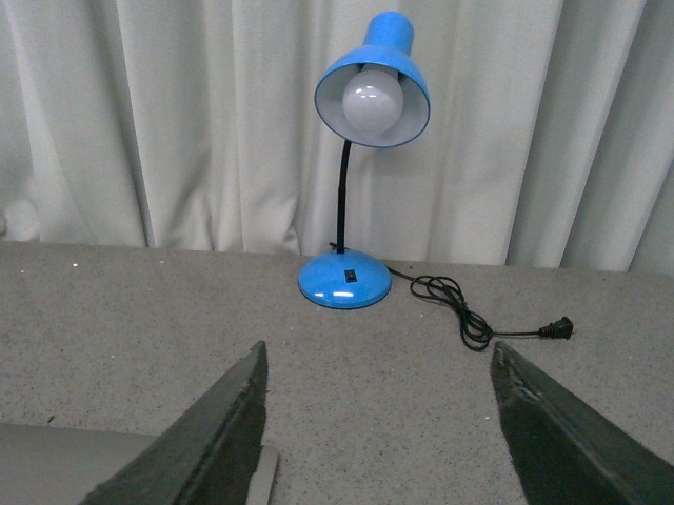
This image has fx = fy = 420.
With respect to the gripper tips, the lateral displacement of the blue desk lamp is 2.2cm right.
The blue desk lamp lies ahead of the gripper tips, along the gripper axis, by 34.1cm.
